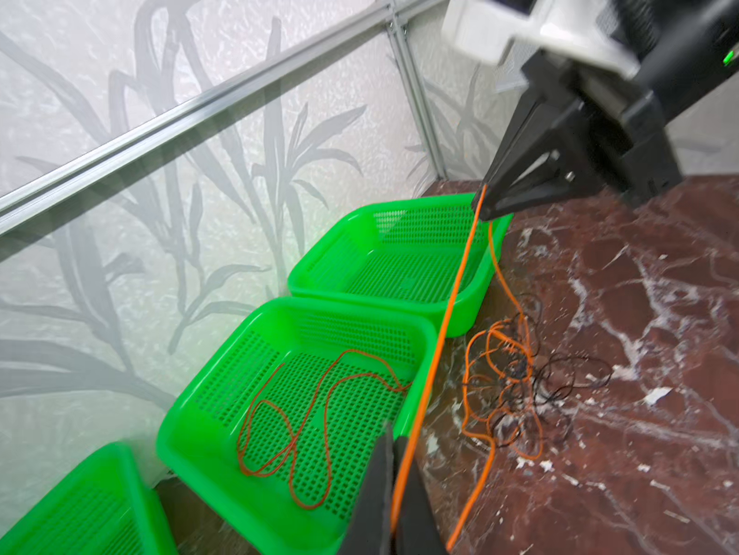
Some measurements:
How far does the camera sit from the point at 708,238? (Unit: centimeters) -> Approx. 38.4 centimeters
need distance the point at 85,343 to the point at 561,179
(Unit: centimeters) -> Approx. 62.3 centimeters
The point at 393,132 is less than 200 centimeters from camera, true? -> Yep
